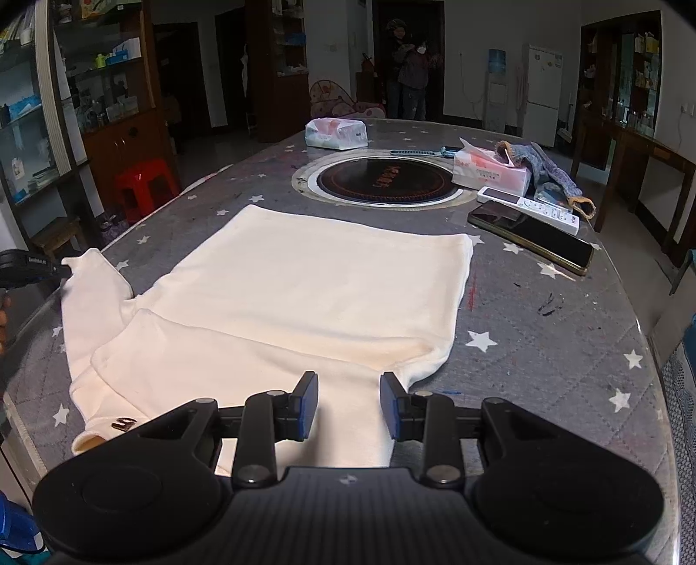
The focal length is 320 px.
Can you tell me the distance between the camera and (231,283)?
291 mm

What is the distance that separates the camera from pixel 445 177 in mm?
508

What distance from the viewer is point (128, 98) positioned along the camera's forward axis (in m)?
1.517

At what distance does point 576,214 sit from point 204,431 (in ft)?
1.733

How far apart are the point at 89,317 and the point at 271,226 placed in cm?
23.9

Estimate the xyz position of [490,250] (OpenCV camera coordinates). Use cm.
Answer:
(15.6, -5.6, 32.6)

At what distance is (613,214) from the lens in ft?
6.387

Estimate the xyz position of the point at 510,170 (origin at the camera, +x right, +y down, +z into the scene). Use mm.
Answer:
(239, -193, 404)

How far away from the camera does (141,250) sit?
14.56 inches

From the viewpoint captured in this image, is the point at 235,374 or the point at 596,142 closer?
the point at 235,374

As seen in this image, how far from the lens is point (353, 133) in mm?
626

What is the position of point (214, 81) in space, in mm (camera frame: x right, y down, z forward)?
(-1927, -3177, 3580)

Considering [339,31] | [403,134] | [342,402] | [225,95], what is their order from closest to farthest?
[342,402]
[403,134]
[339,31]
[225,95]

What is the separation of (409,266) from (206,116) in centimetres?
492.3

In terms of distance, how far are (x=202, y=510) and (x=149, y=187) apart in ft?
6.804

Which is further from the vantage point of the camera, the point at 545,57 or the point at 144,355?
the point at 545,57

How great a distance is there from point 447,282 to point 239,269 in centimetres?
19.9

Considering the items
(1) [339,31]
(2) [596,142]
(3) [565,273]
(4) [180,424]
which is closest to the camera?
(4) [180,424]

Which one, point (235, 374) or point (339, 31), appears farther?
point (339, 31)

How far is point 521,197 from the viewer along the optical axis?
41.4 centimetres

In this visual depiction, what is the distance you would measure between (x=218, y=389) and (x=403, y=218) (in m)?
0.290

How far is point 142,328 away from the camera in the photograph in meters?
0.227

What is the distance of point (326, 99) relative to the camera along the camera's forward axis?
11.729 ft
